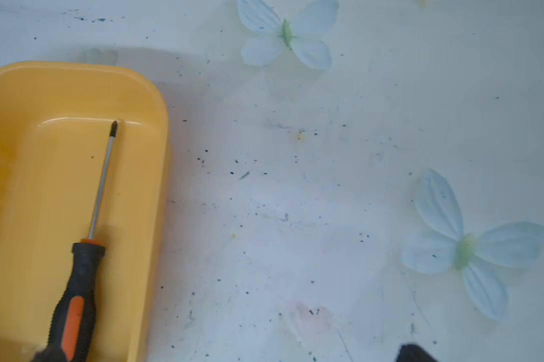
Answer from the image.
Give the lateral move that would center the gripper on the screwdriver. [centimeters] Just the number. Positive means left. +11.1
How much more forward travel do the fingers need to be level with the screwdriver, in centimeters? Just the number. 11.3
